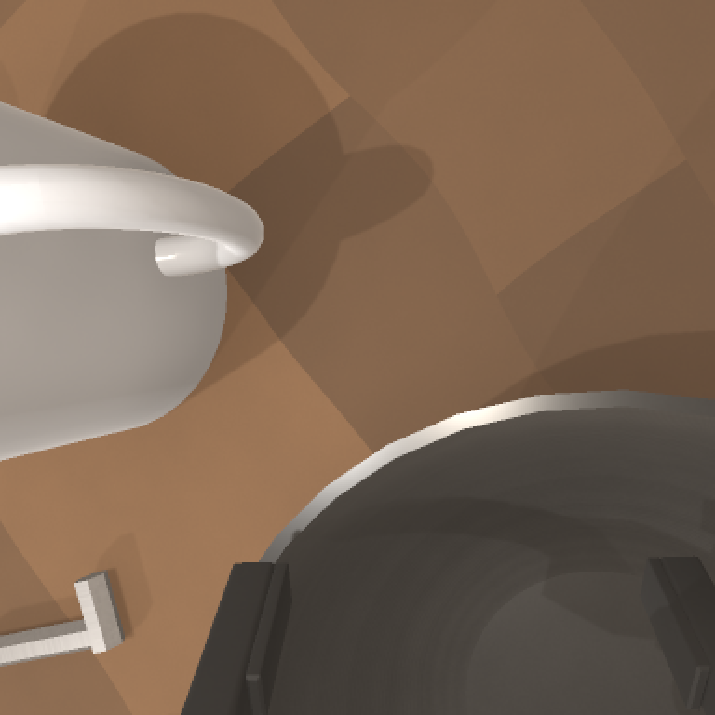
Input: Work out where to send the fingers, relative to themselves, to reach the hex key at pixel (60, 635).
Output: left by 120 mm, down by 72 mm, forward by 55 mm
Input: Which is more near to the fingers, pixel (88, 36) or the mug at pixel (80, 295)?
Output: the mug at pixel (80, 295)
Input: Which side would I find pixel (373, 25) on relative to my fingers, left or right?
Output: left
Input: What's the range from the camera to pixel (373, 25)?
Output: approx. 176 mm
